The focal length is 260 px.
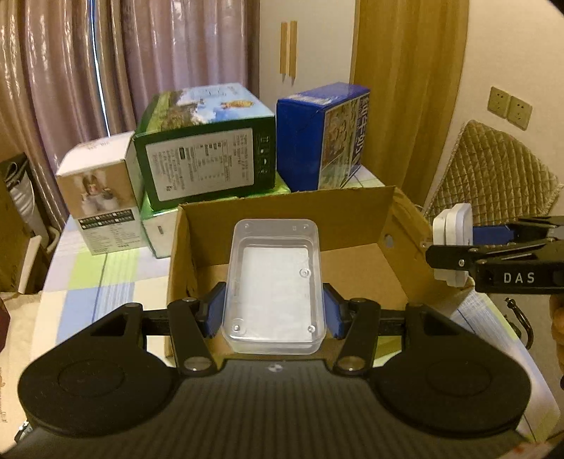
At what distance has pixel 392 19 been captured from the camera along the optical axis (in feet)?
1.591

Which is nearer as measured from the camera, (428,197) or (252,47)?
(428,197)

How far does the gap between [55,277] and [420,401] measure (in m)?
0.574

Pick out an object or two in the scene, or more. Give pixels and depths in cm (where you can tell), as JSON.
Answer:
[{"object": "open cardboard box", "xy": [356, 205], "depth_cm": 39.9}, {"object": "green carton", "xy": [204, 159], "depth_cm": 35.8}, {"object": "clear plastic box", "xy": [275, 286]}, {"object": "night light", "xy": [453, 230], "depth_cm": 17.2}, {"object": "white carton", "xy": [100, 194], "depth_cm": 36.0}, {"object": "blue carton", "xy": [324, 138], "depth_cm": 42.3}]

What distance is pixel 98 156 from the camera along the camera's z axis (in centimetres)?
34.8

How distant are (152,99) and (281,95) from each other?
26.96 inches

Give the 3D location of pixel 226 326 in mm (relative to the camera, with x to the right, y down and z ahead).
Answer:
(-24, 50, 122)

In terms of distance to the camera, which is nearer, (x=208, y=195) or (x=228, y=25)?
(x=208, y=195)

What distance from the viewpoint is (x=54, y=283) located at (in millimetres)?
363

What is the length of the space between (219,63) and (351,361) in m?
1.438

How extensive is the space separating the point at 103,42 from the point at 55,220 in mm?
1070

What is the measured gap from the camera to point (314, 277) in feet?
0.460

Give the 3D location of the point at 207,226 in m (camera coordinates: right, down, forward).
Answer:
(-0.098, 0.004, 0.371)

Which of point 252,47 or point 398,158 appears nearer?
point 398,158

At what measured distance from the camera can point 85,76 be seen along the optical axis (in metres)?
0.881

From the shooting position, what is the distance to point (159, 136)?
31.4cm

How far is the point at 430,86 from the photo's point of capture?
0.661m

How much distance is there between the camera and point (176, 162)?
0.346 meters
